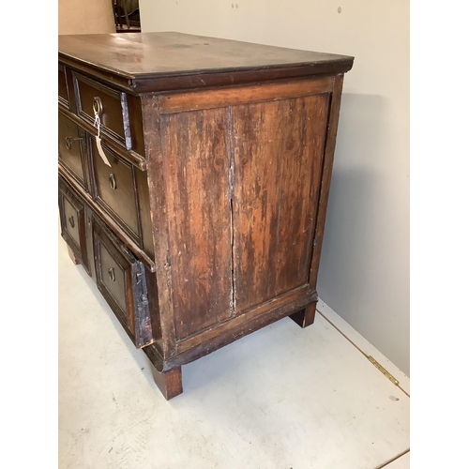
- Pixel 151,256: more than 0.9 m from the lens or not?
Options: Yes | No
- Yes
- The string on tag @ 99,139: more than 2.1 m from the lens or not?
Options: Yes | No
- No
- The oak chest @ 196,182: more than 2 m from the lens or not?
Options: Yes | No
- No
